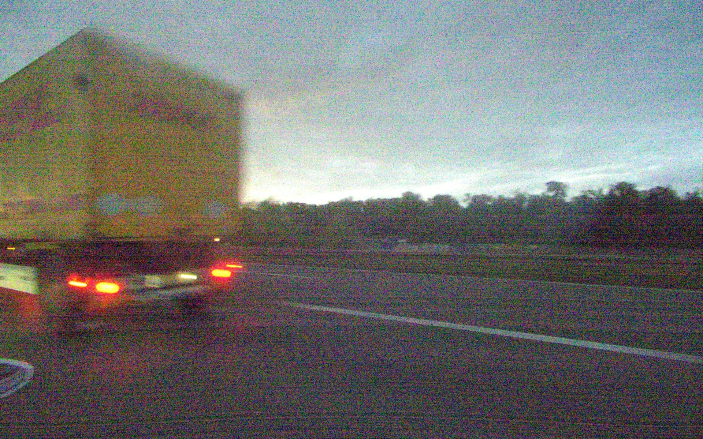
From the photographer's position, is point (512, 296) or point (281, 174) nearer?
point (281, 174)

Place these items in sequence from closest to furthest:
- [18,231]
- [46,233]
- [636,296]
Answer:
1. [46,233]
2. [18,231]
3. [636,296]

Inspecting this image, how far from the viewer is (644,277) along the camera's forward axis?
10.9m

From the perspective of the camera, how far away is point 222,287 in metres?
5.89

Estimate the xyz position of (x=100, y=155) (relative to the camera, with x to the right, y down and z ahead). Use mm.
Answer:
(-3071, -830, 4387)

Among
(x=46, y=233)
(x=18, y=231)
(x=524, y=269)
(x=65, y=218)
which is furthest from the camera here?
(x=524, y=269)

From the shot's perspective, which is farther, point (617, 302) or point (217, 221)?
point (617, 302)

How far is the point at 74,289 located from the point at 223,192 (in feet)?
7.52

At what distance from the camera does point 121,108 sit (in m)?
4.08

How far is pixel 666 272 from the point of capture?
10.8m

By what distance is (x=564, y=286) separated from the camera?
1042cm

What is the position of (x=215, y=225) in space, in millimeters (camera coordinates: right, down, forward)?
(-1924, -5, 5063)

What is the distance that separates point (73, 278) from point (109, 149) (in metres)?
2.03

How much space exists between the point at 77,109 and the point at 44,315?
393cm

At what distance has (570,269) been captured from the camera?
11.9 meters

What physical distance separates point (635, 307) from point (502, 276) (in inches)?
204

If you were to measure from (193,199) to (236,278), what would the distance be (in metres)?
1.52

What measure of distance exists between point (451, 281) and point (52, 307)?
9.81 meters

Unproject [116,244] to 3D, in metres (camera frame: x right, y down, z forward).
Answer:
(-2.80, 0.22, 4.29)

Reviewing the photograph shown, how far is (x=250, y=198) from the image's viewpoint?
5614 mm

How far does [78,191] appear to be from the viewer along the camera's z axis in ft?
15.4

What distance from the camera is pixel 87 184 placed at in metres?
4.57

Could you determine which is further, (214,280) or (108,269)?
(214,280)
